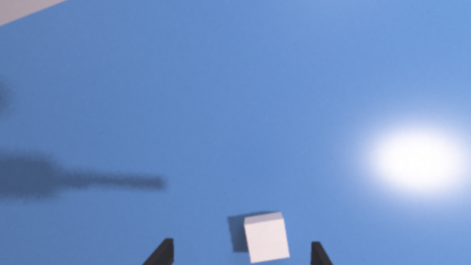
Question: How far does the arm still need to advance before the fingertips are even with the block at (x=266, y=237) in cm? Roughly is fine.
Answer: 15 centimetres.

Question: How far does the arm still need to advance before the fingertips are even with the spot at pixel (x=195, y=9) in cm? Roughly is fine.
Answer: 19 centimetres.

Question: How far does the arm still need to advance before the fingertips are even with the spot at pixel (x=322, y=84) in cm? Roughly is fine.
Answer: 19 centimetres.

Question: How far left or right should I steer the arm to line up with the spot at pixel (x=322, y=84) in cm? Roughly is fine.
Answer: Right by 11 centimetres.

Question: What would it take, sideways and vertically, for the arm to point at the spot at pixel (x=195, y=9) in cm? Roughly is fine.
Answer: Left by 8 centimetres, up by 26 centimetres.

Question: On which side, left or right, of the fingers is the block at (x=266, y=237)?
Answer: Right.

